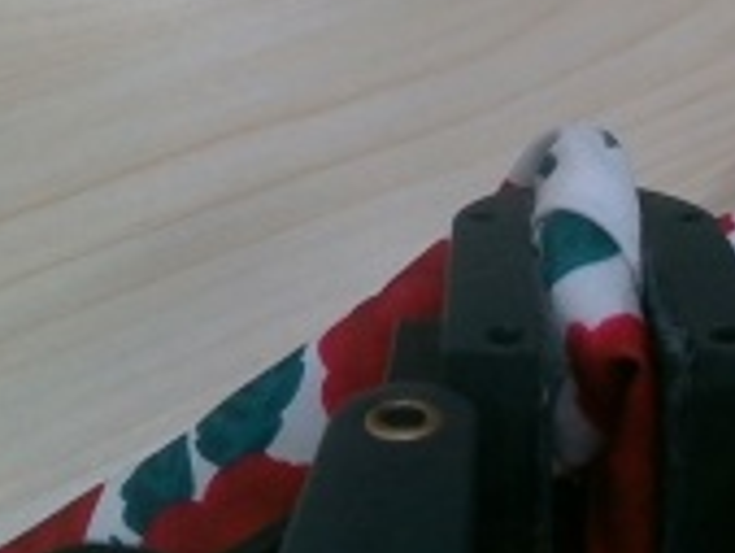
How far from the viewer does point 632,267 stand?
0.295 feet

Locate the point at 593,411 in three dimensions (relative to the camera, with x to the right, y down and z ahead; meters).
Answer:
(0.020, 0.012, 0.084)

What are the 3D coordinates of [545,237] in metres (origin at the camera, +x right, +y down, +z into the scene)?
(0.018, -0.004, 0.095)

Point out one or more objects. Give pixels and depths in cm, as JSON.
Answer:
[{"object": "cloth", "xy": [589, 259], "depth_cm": 9.0}]

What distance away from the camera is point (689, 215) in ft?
0.327

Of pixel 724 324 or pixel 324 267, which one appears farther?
pixel 324 267

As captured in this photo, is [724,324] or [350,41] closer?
[724,324]

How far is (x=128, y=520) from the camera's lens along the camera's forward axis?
0.151 metres

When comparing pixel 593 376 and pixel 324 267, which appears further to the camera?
pixel 324 267

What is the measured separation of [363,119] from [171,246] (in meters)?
0.050

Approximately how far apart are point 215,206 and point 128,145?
0.023 m

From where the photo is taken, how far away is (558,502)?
0.289 ft

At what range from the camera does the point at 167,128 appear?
0.677ft

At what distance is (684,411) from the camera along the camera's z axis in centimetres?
7.4

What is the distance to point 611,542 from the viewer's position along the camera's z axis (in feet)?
0.284

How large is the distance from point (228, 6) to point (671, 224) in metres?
0.153

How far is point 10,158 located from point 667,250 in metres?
0.151

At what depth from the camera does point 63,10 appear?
8.58 inches
